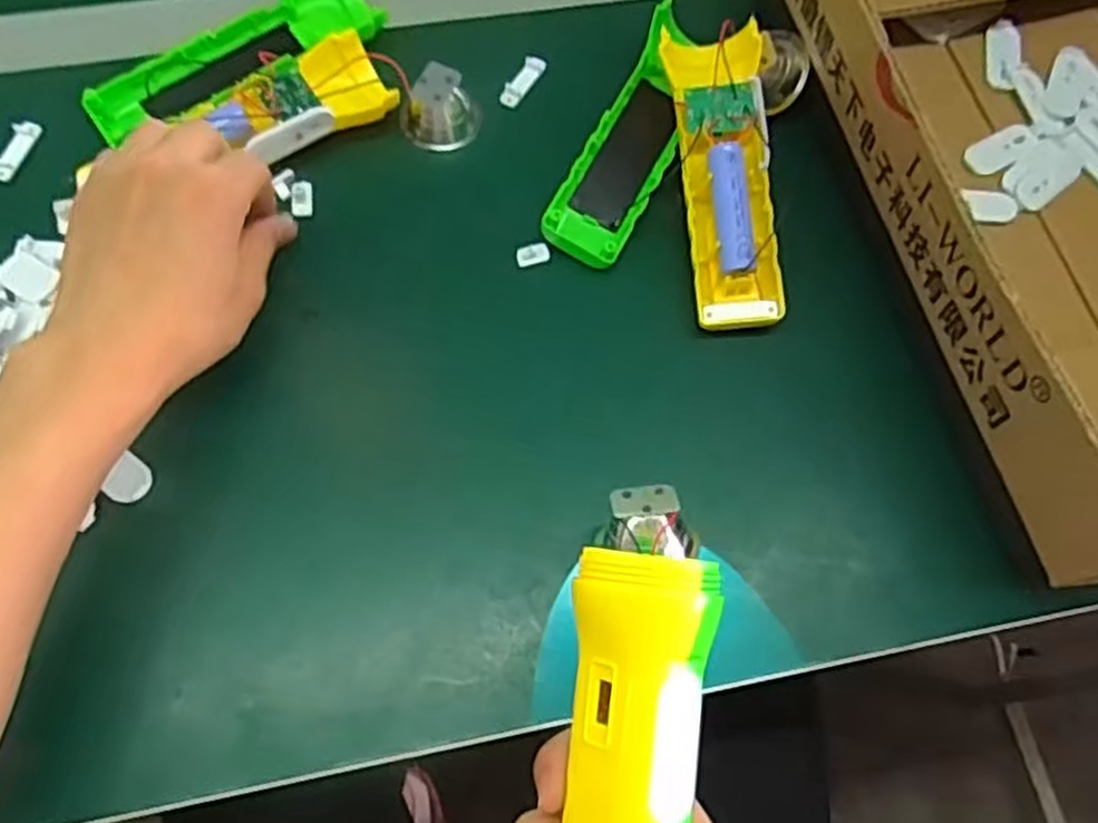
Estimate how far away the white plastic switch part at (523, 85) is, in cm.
46.6
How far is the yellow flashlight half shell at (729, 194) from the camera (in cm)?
41.1
